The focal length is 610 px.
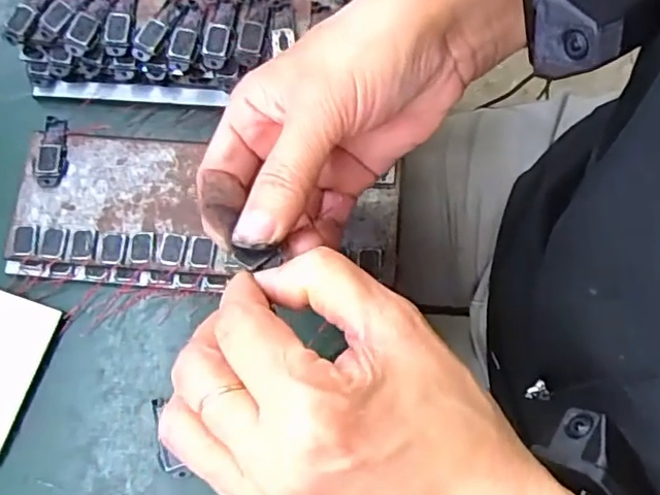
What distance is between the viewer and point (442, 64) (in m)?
0.241

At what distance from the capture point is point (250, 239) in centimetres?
22.9

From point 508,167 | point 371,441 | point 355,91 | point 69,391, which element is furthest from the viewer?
point 508,167

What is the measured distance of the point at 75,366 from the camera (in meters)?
0.313

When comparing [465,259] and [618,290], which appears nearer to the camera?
[618,290]

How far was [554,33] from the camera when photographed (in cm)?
23.1

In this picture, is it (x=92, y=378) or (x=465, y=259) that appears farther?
(x=465, y=259)

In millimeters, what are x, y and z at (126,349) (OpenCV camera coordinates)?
(-105, 52, 316)

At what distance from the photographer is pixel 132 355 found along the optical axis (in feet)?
1.033

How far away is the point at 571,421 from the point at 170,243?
20.5cm

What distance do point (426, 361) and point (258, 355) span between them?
0.055 m

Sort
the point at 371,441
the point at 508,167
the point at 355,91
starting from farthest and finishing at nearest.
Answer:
the point at 508,167 → the point at 355,91 → the point at 371,441

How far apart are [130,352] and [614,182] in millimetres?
242

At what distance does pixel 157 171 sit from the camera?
0.327 metres

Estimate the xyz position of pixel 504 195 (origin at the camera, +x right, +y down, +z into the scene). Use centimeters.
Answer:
(13.0, -3.9, 45.7)

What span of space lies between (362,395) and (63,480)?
19.6 centimetres

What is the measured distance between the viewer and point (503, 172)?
0.455m

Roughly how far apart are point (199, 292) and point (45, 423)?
99 millimetres

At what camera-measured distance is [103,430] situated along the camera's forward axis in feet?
1.000

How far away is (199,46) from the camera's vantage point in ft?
1.061

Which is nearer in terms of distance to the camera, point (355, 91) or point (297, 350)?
point (297, 350)

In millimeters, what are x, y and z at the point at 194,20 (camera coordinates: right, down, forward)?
(-72, -121, 327)

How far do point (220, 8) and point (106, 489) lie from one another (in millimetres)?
252
